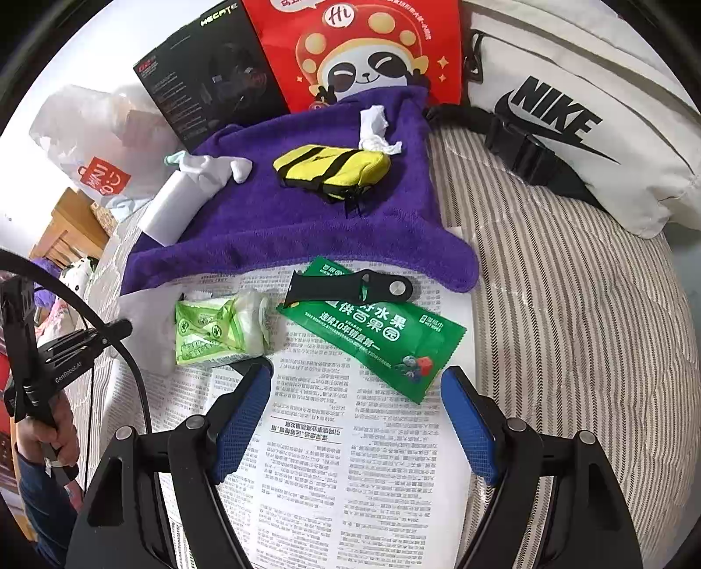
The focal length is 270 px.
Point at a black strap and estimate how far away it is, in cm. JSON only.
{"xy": [351, 289], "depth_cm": 18.6}
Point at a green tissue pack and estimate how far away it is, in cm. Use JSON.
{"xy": [210, 333], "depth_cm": 17.2}
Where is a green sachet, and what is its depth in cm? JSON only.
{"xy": [377, 337], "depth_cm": 17.0}
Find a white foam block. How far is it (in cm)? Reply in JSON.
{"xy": [175, 206], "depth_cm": 23.4}
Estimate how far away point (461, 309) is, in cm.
16.7
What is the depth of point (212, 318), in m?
0.178
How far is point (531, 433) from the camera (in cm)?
6.3
